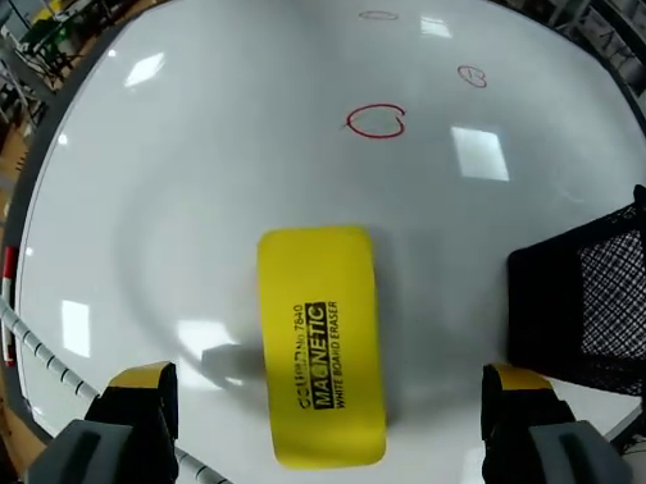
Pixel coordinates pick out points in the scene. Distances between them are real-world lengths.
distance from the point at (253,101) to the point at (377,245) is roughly 13.1 centimetres
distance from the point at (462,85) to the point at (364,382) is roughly 21.9 centimetres
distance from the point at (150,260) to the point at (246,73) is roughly 15.5 centimetres
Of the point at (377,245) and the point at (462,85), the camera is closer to the point at (377,245).
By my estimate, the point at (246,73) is 17.7 centimetres from the camera.
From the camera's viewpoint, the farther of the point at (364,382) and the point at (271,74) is the point at (271,74).
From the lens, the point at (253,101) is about 16.8 centimetres away.
